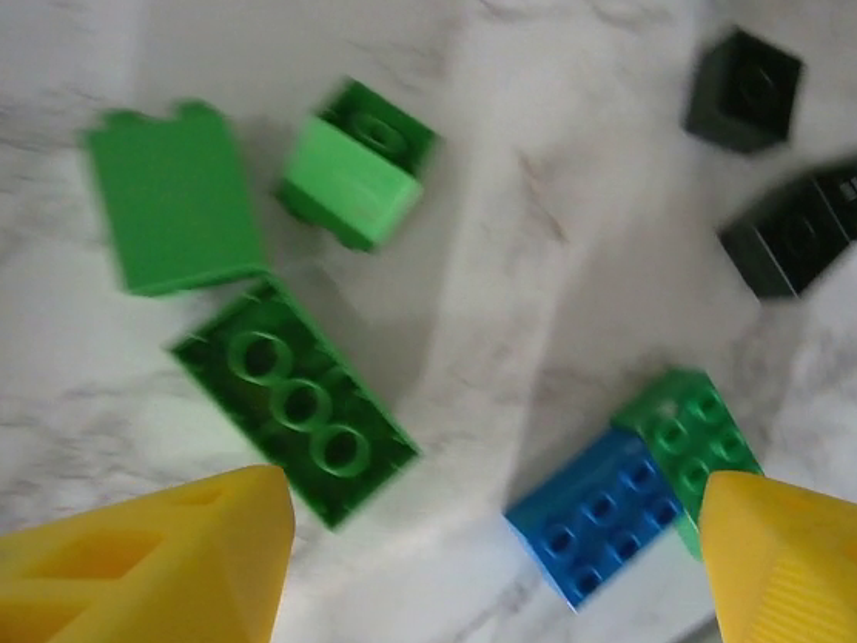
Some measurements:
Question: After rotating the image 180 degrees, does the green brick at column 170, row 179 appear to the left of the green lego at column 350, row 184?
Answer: No

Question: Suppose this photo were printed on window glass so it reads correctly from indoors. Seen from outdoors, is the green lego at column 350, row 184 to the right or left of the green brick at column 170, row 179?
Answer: Left

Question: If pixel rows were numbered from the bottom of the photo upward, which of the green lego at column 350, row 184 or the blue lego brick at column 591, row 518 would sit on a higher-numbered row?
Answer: The green lego

